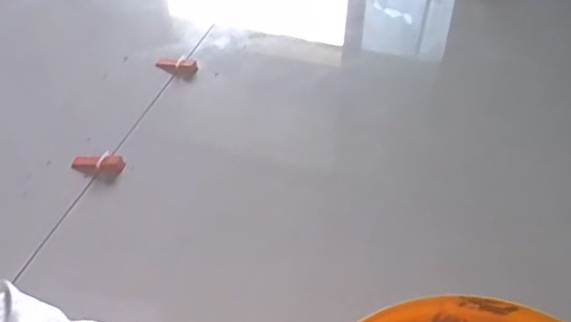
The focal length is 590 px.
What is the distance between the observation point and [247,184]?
2.974 ft

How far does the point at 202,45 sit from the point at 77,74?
0.224 m

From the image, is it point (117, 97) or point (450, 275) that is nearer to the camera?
point (450, 275)

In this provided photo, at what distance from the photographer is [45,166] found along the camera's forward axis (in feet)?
2.773

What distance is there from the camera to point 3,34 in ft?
3.633

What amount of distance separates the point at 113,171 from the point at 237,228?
0.192 meters

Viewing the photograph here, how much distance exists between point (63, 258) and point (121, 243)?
0.072m

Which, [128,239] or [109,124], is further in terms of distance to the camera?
[109,124]

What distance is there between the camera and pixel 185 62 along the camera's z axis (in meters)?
1.019

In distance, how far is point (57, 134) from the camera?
89.5 centimetres

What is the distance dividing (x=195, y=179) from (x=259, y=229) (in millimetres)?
123

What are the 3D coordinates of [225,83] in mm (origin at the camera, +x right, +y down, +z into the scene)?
(-100, -130, 998)

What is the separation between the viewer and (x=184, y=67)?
1.020 metres

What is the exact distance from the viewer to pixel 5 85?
98.7 centimetres

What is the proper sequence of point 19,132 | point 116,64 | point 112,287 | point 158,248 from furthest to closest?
point 116,64 > point 19,132 > point 158,248 > point 112,287

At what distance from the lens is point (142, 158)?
0.879m

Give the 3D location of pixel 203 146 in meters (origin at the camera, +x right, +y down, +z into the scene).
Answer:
(-0.127, -0.022, 0.922)

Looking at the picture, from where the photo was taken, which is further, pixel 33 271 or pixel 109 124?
pixel 109 124

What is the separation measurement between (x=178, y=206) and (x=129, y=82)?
26.9 centimetres

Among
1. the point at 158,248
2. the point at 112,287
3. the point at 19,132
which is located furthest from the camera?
the point at 19,132

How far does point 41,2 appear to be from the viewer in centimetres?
121.2

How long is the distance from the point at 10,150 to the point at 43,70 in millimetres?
210

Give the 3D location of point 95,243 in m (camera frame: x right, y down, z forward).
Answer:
(-0.243, 0.106, 0.761)
